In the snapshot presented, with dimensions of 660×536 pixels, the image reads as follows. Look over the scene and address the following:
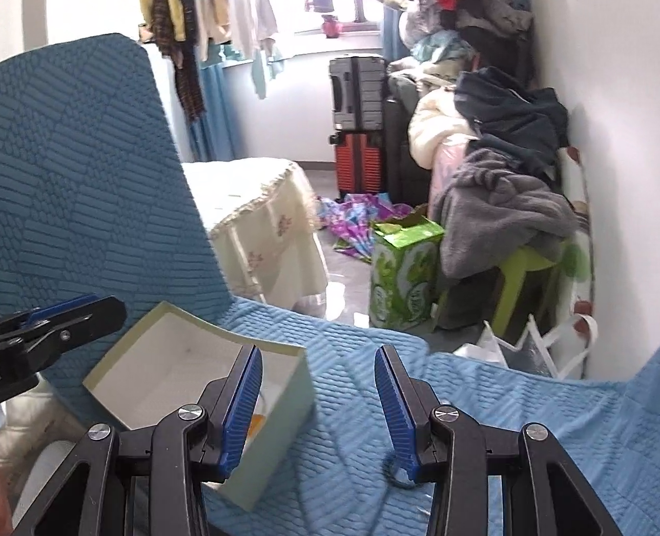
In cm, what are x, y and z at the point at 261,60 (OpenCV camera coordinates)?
(-34.9, -110.9, 138.1)

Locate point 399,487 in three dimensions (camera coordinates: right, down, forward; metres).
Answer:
(0.079, 0.239, 0.278)

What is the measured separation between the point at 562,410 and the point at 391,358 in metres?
0.41

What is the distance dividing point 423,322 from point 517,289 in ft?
1.40

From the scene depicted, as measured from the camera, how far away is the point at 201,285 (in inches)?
19.14

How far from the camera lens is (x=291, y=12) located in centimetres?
157.2

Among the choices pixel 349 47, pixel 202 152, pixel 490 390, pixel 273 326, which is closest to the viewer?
pixel 490 390

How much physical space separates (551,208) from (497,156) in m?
0.25

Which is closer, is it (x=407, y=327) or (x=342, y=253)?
(x=407, y=327)

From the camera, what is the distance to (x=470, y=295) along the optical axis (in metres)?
0.87

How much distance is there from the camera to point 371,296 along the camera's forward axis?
0.98m

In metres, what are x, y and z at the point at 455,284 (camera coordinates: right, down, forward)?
(0.335, 0.042, 0.790)

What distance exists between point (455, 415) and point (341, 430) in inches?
12.40

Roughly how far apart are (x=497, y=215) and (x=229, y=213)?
558 mm

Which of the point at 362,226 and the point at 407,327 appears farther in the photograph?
the point at 362,226

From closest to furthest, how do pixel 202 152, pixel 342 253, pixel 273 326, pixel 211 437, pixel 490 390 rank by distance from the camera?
1. pixel 211 437
2. pixel 490 390
3. pixel 273 326
4. pixel 342 253
5. pixel 202 152

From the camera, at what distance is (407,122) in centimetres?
130.4

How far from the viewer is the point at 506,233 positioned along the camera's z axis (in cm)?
57.0

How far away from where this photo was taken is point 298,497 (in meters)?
0.28

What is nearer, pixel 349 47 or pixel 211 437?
pixel 211 437

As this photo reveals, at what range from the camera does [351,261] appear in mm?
1336

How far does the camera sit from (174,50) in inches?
42.09

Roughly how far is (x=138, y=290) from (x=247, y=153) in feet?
7.62
